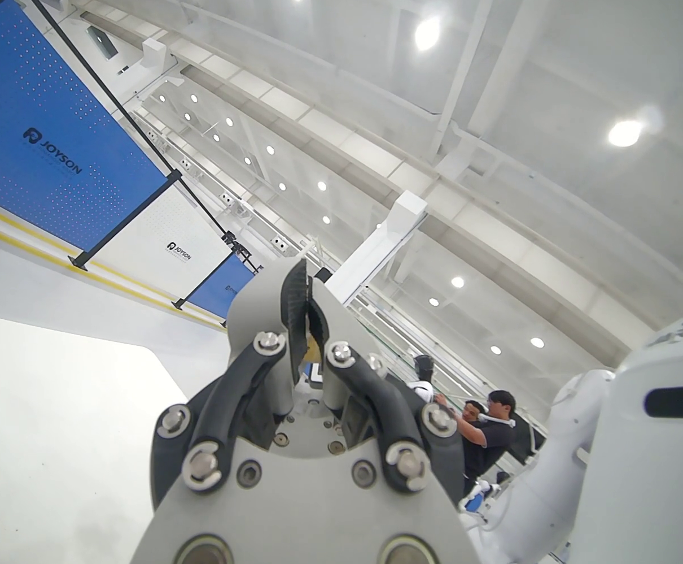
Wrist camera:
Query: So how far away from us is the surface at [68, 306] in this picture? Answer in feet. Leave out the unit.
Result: 4.7
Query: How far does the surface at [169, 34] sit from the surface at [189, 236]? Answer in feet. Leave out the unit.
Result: 25.5
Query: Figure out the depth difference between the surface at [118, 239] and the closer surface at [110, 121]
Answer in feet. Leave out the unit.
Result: 1.7
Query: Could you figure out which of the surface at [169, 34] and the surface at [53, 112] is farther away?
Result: surface at [169, 34]
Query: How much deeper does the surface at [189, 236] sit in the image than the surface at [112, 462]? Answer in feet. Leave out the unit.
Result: 7.7
